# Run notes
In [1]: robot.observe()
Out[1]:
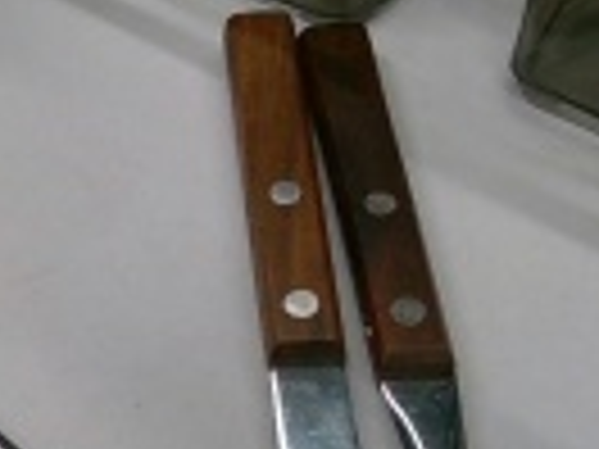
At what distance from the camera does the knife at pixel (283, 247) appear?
7.1 in
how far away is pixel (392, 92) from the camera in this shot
9.0 in
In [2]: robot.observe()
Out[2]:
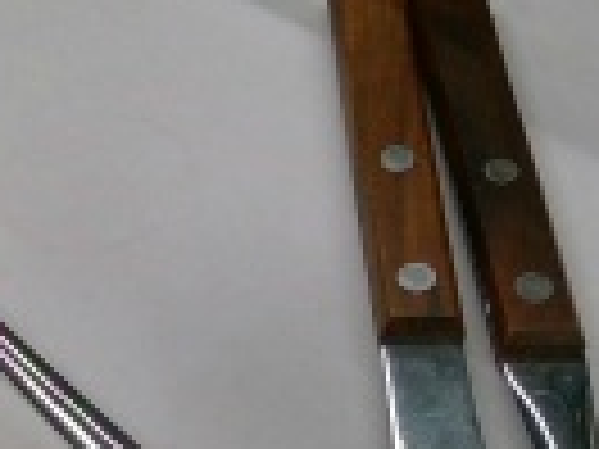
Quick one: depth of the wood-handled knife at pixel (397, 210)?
6.9 in
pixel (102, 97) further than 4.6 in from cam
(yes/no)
yes
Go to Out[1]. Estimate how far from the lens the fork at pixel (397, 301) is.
6.8 in
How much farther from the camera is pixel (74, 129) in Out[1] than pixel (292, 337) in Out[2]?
2.0 in
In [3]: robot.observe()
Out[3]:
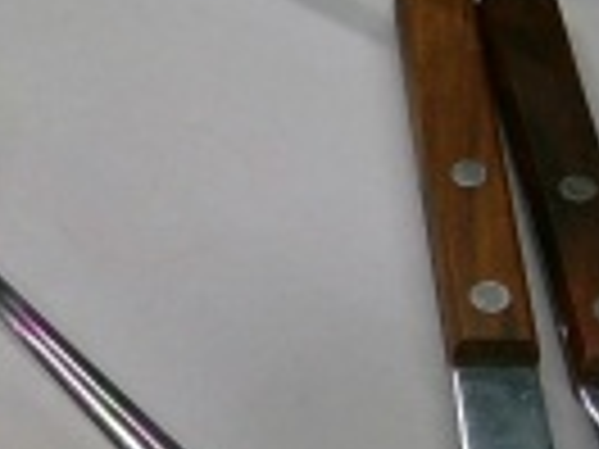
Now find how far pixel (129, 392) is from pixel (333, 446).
1.3 in
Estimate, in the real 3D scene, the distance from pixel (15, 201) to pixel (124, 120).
1.2 in
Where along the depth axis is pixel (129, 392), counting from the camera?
6.2 in
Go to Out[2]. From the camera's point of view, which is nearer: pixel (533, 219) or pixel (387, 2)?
pixel (533, 219)
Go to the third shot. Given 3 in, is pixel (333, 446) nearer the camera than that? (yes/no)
no
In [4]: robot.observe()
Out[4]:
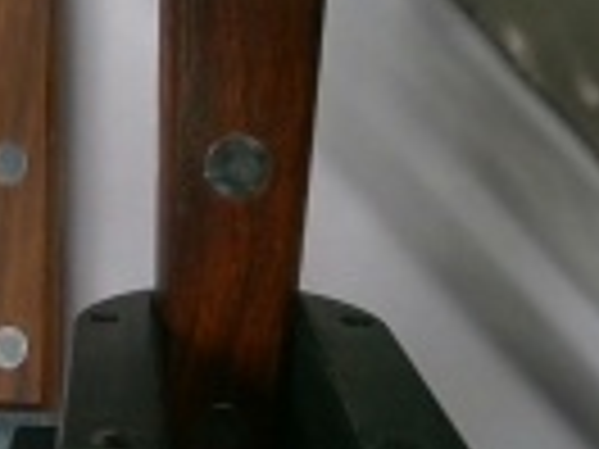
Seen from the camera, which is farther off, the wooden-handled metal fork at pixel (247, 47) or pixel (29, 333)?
pixel (29, 333)
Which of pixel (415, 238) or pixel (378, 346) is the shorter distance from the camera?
pixel (378, 346)
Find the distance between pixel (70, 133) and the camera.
6.0 in
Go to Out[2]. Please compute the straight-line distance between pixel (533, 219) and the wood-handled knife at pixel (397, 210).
0.9 in
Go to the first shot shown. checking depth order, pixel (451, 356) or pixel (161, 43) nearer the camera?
pixel (451, 356)
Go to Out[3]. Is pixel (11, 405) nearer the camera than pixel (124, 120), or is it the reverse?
pixel (11, 405)
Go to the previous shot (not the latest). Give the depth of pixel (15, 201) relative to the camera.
7.5 in
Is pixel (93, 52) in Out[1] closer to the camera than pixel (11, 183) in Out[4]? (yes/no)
no
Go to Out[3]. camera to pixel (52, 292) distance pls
6.8 in
